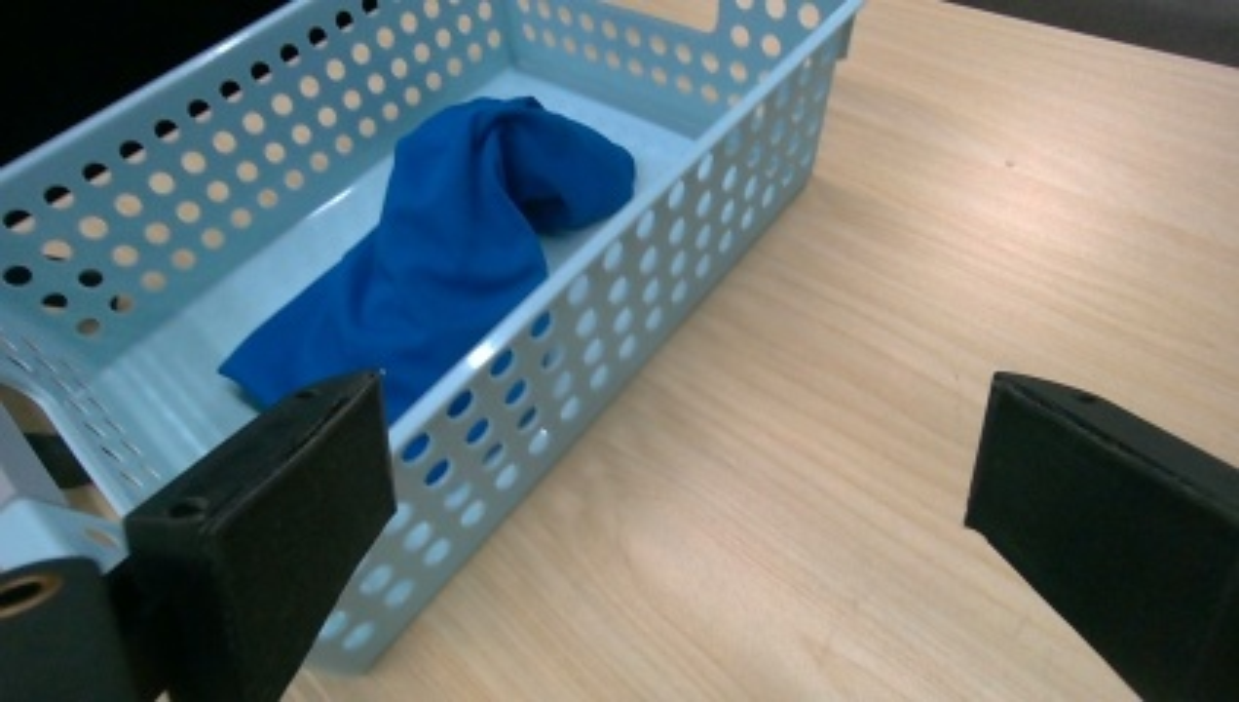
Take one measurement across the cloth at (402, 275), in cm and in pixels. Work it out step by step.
Actual size ~ 16.3 cm
Edge pixels: (266, 405), (567, 120)
Size in pixels = sqrt((567 - 266)**2 + (405 - 120)**2) = 415 px
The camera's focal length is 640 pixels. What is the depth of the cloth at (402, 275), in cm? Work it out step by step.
Depth = focal length * actual size / size in pixels = 640 * 16.3 / 415 = 25.1 cm
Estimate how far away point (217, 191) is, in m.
0.28
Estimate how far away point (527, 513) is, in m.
0.21
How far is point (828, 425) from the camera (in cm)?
21.9
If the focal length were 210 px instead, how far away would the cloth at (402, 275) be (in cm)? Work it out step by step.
Depth = focal length * actual size / size in pixels = 210 * 16.3 / 415 = 8.2 cm
